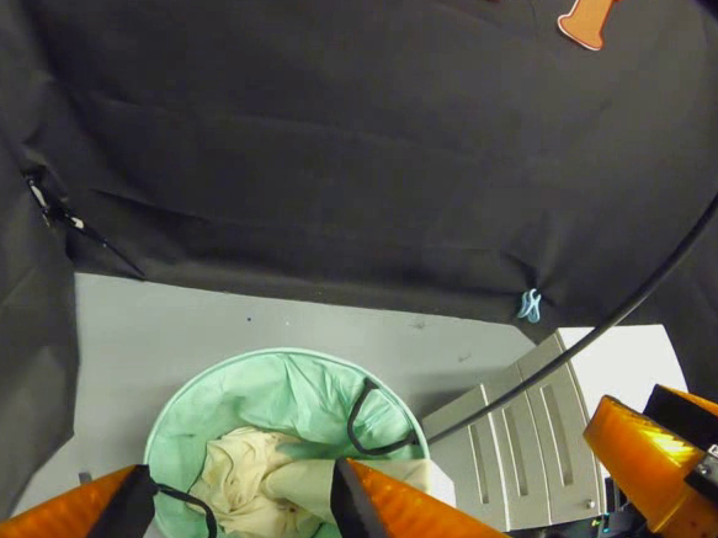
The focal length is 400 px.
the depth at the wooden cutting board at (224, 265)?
no wooden cutting board visible
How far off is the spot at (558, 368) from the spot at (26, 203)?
1118 mm
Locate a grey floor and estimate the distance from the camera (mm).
(147, 346), 884 mm
